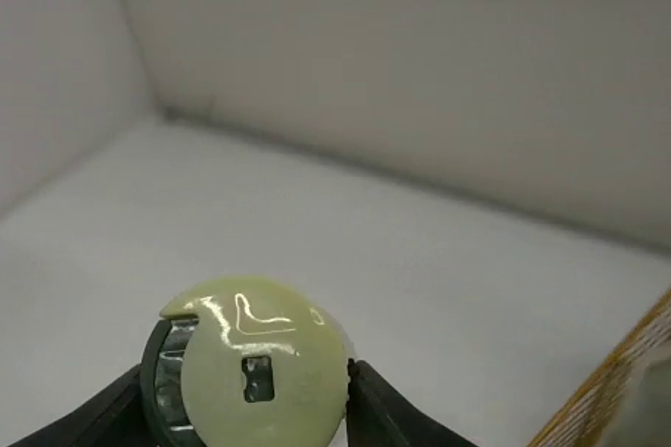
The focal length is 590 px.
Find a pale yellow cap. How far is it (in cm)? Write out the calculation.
Location: (249, 403)
Endpoints: (147, 343), (337, 427)
Apparent span = √((337 - 147)² + (427 - 343)²) = 208 px
Physical span ≈ 4.5 cm
Distance = focal length · physical span / apparent span = 590 · 4.5 / 208 = 12.8 cm
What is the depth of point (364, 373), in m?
0.134
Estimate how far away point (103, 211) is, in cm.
70.0
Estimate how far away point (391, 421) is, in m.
0.102
